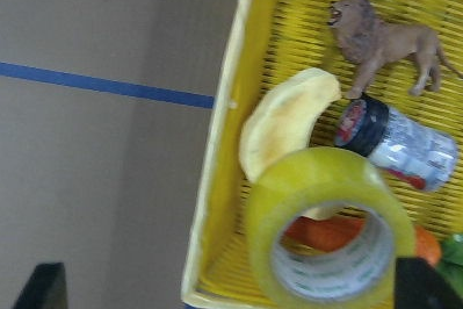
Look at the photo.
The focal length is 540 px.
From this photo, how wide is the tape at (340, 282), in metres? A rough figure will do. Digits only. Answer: 0.11
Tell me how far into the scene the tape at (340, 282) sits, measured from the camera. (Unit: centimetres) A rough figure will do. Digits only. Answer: 39
